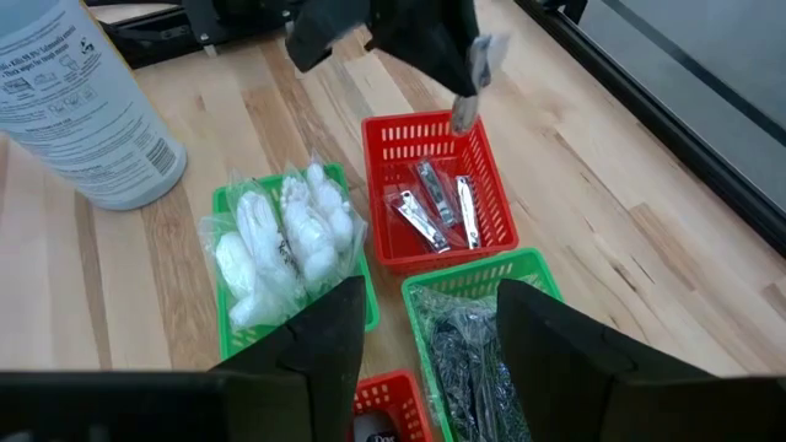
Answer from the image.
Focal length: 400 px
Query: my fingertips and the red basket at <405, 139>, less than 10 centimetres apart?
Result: no
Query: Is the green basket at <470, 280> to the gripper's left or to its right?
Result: right
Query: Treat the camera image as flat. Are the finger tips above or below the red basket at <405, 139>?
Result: below
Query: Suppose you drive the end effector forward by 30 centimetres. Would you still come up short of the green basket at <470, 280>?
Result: no
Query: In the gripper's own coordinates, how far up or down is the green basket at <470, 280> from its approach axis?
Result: down: 9.8 centimetres
